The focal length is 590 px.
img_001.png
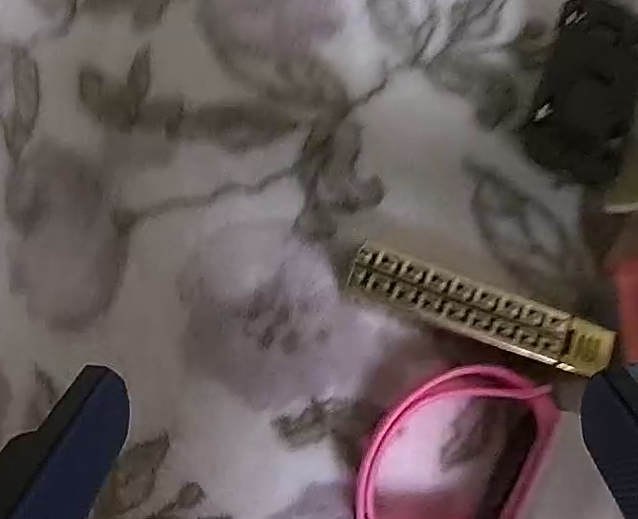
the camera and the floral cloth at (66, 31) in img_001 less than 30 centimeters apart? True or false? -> true
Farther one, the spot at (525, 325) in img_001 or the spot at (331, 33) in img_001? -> the spot at (331, 33) in img_001
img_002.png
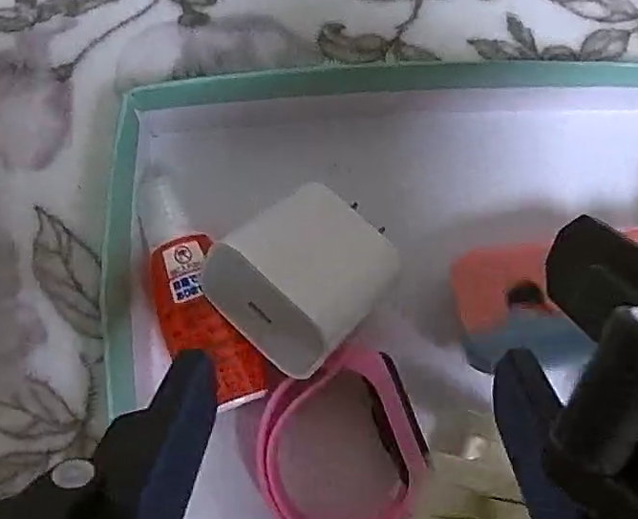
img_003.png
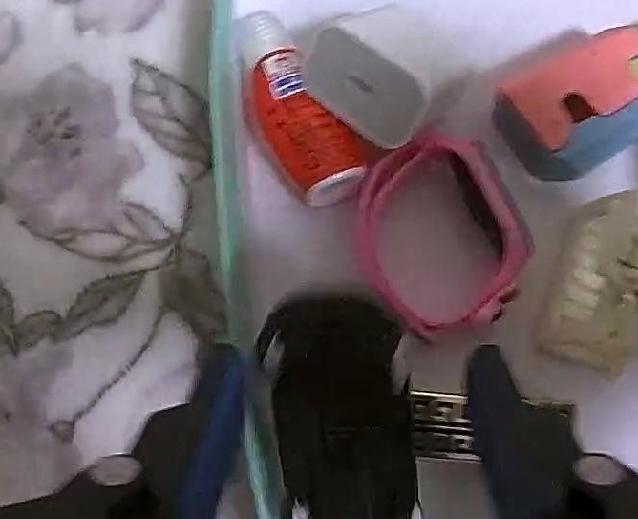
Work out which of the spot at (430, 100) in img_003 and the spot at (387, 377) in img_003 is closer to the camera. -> the spot at (387, 377) in img_003
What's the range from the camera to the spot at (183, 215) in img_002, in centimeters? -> 17.9 centimeters
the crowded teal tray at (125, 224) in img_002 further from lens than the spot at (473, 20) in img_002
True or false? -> false
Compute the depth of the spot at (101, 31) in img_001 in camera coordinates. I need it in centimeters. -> 19.5 centimeters
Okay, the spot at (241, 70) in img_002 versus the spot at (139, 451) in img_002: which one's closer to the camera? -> the spot at (139, 451) in img_002
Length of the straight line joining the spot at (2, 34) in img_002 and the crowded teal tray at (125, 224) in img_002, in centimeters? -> 12.0 centimeters
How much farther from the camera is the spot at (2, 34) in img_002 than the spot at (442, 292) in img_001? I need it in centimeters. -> 5.4 centimeters
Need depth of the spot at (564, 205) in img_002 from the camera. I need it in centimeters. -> 20.1 centimeters
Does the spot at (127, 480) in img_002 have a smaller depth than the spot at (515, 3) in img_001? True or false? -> true
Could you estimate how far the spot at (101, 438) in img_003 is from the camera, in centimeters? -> 17.7 centimeters
